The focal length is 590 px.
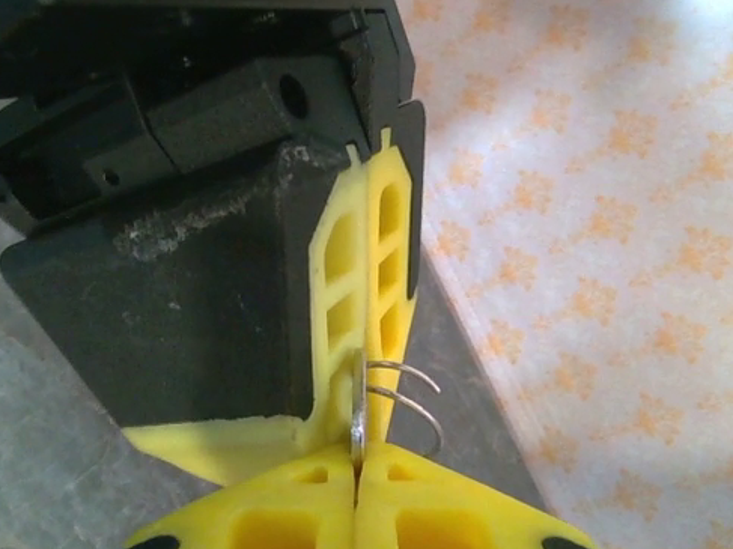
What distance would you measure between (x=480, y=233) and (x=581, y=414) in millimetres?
246

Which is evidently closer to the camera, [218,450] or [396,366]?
[218,450]

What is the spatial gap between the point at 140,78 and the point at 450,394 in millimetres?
640

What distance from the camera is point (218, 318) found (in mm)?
76

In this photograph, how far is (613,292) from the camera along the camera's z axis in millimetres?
662

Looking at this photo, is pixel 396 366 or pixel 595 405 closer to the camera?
pixel 396 366

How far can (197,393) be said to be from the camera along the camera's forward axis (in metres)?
0.084

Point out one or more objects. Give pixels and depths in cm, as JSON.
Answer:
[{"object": "key", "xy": [360, 421], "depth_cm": 9.1}]

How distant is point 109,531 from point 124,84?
1.228 feet

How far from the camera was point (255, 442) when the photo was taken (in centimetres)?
8.4

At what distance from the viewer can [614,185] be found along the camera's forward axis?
646 mm

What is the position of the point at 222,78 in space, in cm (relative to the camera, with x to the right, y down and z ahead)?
(-1.8, -2.4, 7.0)

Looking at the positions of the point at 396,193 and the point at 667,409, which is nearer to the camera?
the point at 396,193

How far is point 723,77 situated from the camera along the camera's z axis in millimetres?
574

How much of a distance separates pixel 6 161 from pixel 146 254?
0.036 m

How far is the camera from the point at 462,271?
0.768 m

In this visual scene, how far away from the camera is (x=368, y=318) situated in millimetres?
97

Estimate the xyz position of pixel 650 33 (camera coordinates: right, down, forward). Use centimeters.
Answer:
(29.7, -25.2, 60.5)
